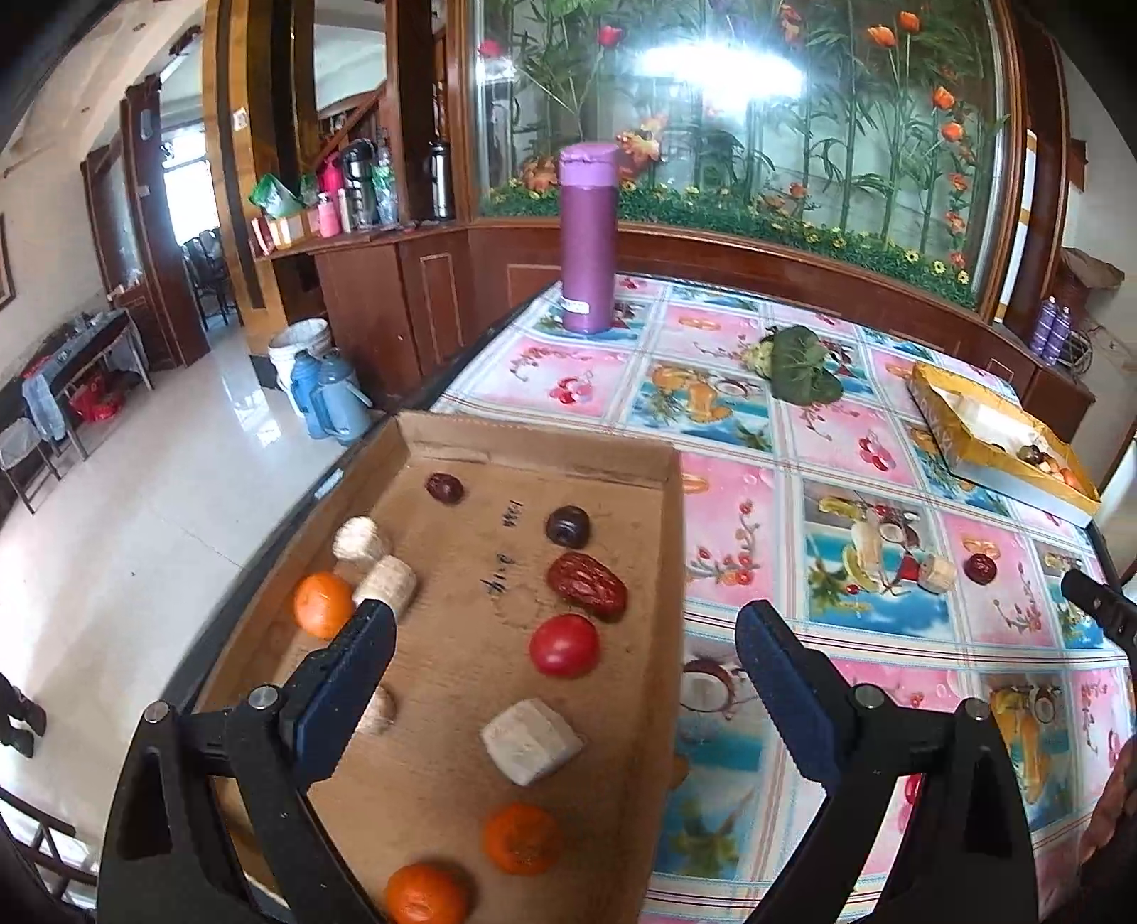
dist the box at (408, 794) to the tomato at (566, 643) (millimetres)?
106 millimetres
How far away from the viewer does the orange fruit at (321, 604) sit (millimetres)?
195 millimetres
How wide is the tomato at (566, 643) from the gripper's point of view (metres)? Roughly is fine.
0.03 metres
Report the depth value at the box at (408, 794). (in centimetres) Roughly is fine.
15 centimetres
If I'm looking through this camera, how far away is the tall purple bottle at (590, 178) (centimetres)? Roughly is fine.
37 centimetres
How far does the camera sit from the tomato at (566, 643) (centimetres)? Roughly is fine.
19 centimetres
